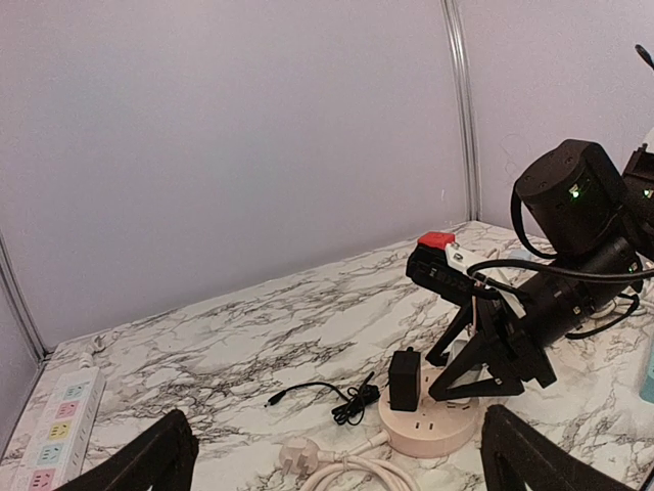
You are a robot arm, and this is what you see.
the point at (x=245, y=60) depth from viewpoint: 63.2 centimetres
depth to the point at (x=118, y=456): 6.3 centimetres
real distance the point at (x=455, y=67) to the point at (x=118, y=456): 104.2 centimetres
the point at (x=353, y=131) → the point at (x=567, y=311) length: 65.4 centimetres
the point at (x=567, y=311) vs the point at (x=455, y=67) closest: the point at (x=567, y=311)
